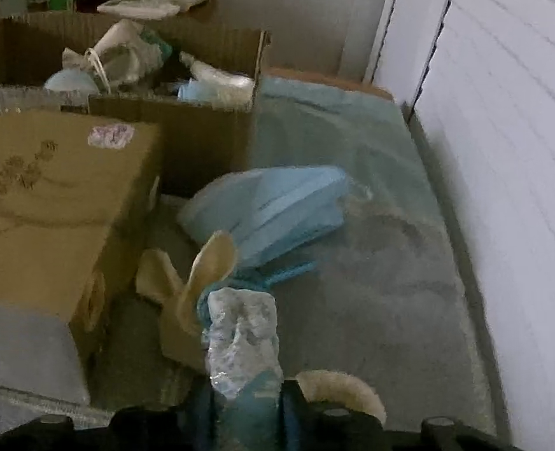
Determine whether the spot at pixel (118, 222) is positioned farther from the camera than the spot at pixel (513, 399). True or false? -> false
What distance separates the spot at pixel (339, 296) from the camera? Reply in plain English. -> Seen from the camera, the spot at pixel (339, 296) lies at a depth of 235 mm.
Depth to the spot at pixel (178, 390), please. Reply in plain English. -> Measured from the camera, the spot at pixel (178, 390) is 188 mm away.
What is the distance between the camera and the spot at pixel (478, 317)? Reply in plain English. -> In camera coordinates, the spot at pixel (478, 317) has a depth of 264 mm.
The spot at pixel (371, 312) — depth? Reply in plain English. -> The spot at pixel (371, 312) is at a depth of 232 mm.
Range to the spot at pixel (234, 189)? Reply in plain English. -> The camera is separated from the spot at pixel (234, 189) by 251 mm.
